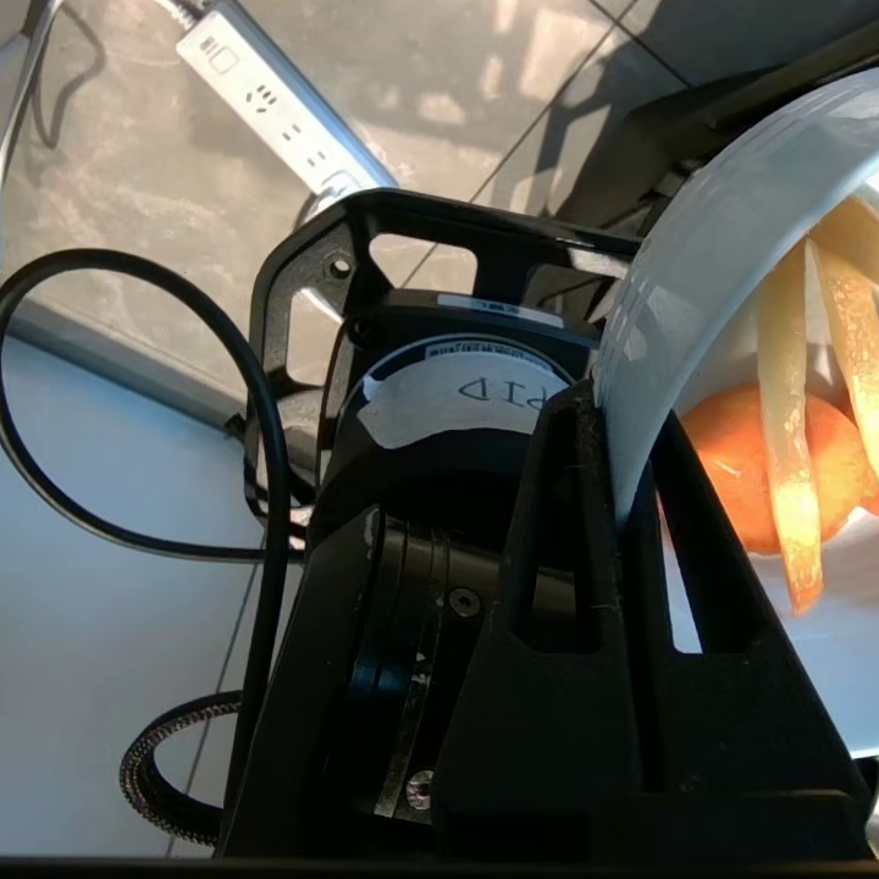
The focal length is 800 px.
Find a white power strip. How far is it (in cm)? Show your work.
Pixel: (278, 99)
Edge pixels: (256, 135), (313, 84)
Apparent size = sqrt((313 - 256)^2 + (135 - 84)^2) = 76 px
Real size: about 6.6 cm
Distance = focal length * real size / apparent size = 800 * 6.6 / 76 = 69.5 cm
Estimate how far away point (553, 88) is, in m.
0.69
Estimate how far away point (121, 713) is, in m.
0.73
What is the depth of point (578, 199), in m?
0.71
